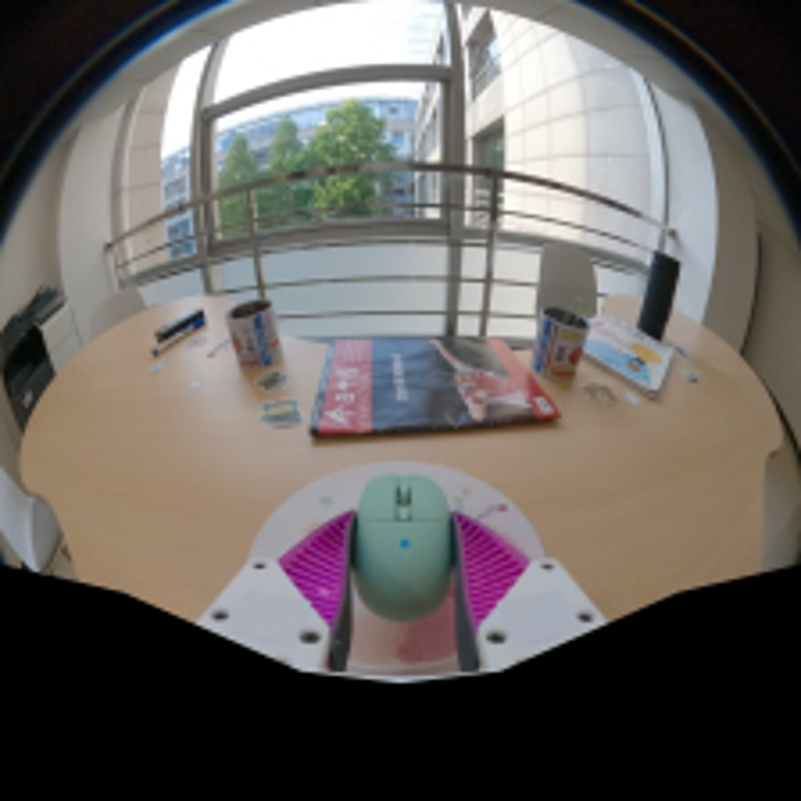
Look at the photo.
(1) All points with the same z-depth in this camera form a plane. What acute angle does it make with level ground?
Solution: ~52°.
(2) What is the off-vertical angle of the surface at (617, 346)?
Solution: ~90°.
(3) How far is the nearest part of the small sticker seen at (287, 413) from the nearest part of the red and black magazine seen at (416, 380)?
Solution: ~17 mm.
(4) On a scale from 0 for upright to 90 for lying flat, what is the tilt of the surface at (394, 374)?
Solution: ~89°.
